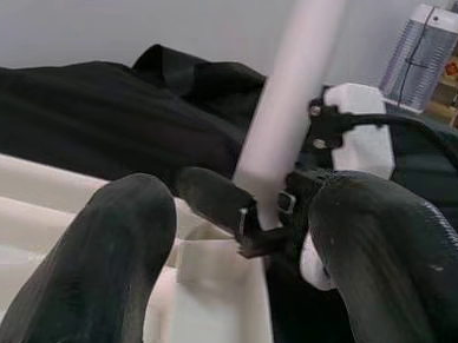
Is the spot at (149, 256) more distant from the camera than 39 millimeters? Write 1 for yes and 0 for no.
1
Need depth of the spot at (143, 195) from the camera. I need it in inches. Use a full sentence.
The spot at (143, 195) appears at a camera distance of 3.5 inches.
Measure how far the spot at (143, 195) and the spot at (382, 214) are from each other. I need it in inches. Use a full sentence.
In the real scene, the spot at (143, 195) and the spot at (382, 214) are separated by 1.6 inches, point to point.
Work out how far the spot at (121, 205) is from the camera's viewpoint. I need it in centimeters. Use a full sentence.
The range from the camera to the spot at (121, 205) is 8.0 centimeters.
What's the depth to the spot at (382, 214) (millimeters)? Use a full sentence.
Measured from the camera, the spot at (382, 214) is 75 millimeters away.
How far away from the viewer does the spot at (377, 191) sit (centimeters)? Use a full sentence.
The depth of the spot at (377, 191) is 8.3 centimeters.
